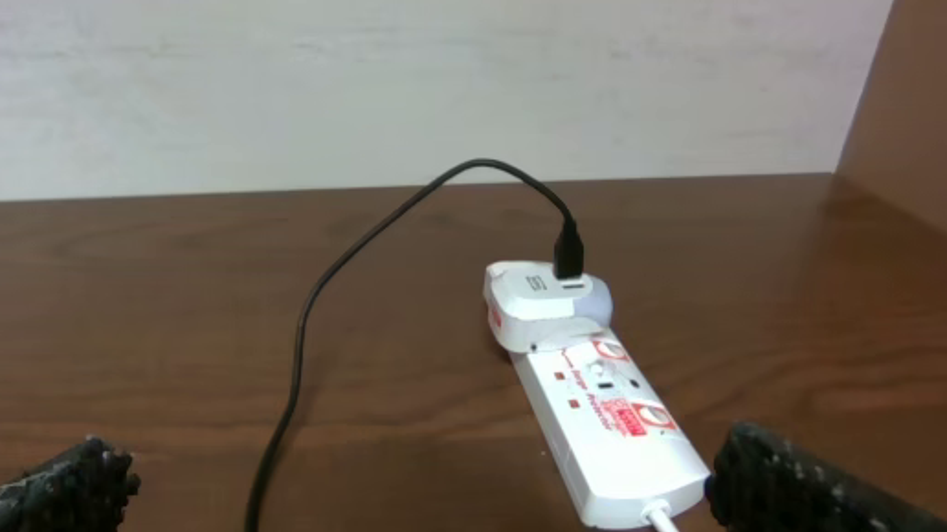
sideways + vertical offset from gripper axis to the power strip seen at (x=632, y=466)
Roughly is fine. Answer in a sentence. Aligning the claw with the power strip seen at (x=632, y=466) in the gripper's own frame takes 11 cm to the right and 13 cm down.
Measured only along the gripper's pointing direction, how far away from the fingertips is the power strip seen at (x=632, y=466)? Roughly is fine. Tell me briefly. Close to 14 cm.
